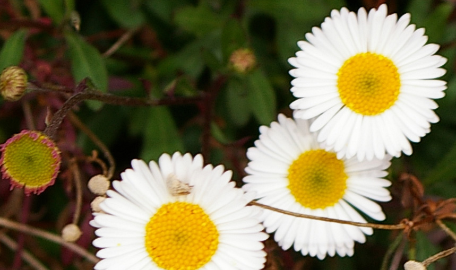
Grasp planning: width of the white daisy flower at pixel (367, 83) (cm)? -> 2.0
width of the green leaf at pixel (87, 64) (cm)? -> 0.5
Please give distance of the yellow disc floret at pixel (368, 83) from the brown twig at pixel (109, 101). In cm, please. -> 3.4
